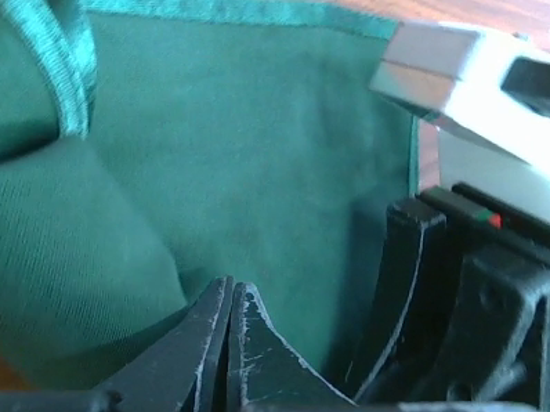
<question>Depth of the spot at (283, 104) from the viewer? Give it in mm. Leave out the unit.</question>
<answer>182</answer>
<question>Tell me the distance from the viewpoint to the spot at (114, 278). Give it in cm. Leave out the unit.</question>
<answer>11.7</answer>
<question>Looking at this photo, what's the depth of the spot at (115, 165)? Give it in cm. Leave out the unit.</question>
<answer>13.4</answer>
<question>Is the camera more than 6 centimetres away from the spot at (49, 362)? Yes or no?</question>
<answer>Yes</answer>
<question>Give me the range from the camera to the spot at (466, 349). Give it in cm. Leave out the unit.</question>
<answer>15.5</answer>
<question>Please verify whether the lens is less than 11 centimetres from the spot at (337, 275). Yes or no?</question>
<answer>No</answer>
